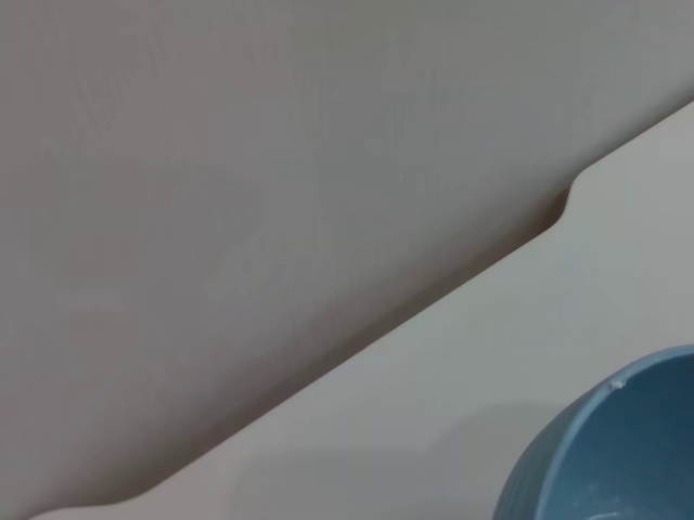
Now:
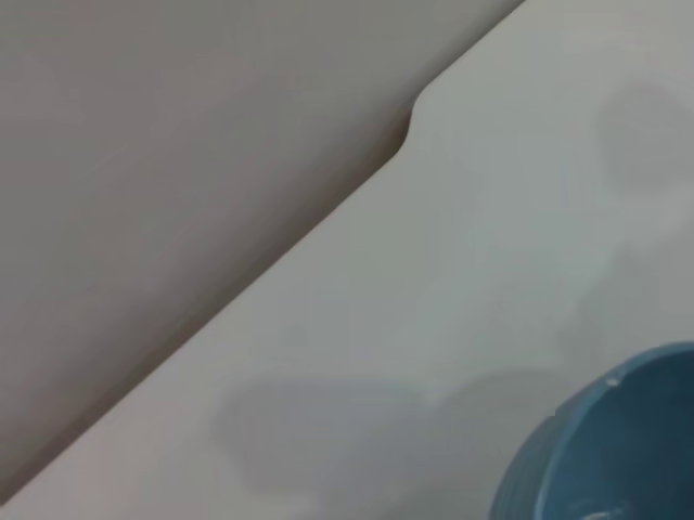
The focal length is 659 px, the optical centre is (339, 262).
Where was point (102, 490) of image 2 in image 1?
[248, 489]
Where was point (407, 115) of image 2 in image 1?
[564, 192]
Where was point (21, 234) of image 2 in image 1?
[237, 234]
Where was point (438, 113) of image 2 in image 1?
[600, 190]
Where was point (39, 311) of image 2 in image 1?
[226, 308]
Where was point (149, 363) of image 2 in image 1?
[289, 381]
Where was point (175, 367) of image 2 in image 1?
[325, 386]
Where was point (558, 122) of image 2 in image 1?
out of view
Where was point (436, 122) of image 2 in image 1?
[597, 199]
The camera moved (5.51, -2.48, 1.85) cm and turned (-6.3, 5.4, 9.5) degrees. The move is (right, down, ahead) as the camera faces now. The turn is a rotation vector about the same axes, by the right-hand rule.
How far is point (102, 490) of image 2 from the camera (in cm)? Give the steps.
Match in image 1: (248, 489)
Lens distortion: small
Corrected for the turn = (248, 489) rotated by (6.3, -5.4, -9.5) degrees = (220, 430)
Shift in x = 220 − 102 = 118 px
Pixels from centre = 220 − 339 = -119 px
Depth = (focal length × move right − pixels from centre × move ahead) ÷ shift = (659 × 5.51 − (-119) × 1.85) ÷ 118 = (3631.09 − (-220.15)) ÷ 118 = 3851.24 ÷ 118 = 32.6 cm
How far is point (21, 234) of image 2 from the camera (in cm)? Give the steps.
Match in image 1: (237, 234)
Lens distortion: small
Corrected for the turn = (237, 234) rotated by (6.3, -5.4, -9.5) degrees = (162, 183)
Shift in x = 162 − 21 = 141 px
Pixels from centre = 162 − 339 = -177 px
Depth = (focal length × move right − pixels from centre × move ahead) ÷ shift = (659 × 5.51 − (-177) × 1.85) ÷ 141 = (3631.09 − (-327.45)) ÷ 141 = 3958.54 ÷ 141 = 28.1 cm
